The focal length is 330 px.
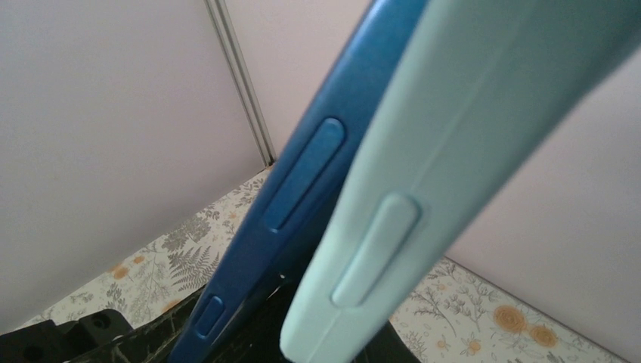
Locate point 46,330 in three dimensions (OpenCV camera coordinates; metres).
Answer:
(-0.110, 0.058, 0.128)

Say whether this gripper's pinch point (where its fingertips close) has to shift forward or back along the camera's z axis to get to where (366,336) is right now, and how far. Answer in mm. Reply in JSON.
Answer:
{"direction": "back", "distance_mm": 39}

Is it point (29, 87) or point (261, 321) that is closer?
point (261, 321)

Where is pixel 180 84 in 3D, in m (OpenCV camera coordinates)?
(-0.294, -0.208, 0.671)

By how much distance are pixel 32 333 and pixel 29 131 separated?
1.912 ft

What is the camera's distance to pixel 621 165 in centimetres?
27.9

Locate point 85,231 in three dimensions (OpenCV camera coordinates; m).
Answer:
(-0.485, 0.097, 0.658)

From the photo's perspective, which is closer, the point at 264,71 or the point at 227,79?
the point at 264,71

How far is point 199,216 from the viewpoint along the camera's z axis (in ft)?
2.41

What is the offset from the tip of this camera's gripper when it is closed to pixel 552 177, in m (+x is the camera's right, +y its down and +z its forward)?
(0.236, -0.041, 0.236)

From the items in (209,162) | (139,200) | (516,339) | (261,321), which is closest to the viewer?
(261,321)

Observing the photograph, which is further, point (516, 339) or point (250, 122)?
point (250, 122)

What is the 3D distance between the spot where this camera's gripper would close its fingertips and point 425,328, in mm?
422

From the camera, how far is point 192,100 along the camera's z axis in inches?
27.51

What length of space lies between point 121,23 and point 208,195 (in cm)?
40.3

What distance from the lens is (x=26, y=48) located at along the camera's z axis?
1.650ft

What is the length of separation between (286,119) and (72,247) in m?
0.51

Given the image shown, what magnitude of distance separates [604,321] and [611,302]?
39 mm

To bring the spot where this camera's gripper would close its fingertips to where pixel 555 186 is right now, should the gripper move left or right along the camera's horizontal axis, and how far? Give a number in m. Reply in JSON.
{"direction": "right", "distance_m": 0.242}

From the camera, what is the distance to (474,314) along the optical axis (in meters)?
0.46

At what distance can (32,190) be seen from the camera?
57.5 centimetres

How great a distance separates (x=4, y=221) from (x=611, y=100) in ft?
2.83

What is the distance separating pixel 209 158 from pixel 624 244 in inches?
29.21

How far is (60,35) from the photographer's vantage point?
52.2cm

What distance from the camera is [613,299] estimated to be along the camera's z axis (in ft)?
1.17

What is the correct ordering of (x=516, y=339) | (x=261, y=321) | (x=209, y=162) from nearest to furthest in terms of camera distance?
(x=261, y=321)
(x=516, y=339)
(x=209, y=162)

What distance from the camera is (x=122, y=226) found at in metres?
0.70
